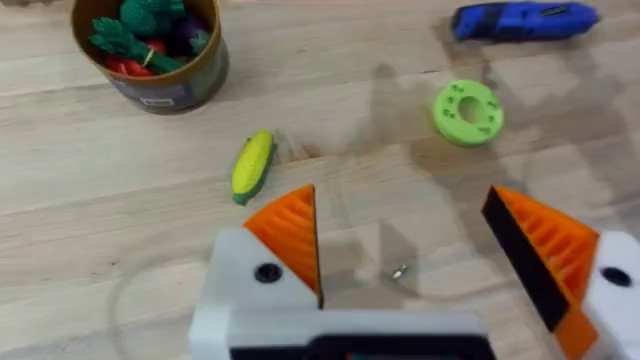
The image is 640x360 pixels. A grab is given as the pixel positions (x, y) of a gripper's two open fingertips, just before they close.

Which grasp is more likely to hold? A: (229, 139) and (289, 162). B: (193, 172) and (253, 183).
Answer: A

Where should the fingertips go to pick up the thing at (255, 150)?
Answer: [[230, 161], [275, 176]]

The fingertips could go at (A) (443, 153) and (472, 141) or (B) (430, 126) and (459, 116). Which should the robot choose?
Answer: B

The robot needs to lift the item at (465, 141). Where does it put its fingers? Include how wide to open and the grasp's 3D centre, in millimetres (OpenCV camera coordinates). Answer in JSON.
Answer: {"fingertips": [[465, 118], [492, 147]], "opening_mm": 51, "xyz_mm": [212, -67, 476]}

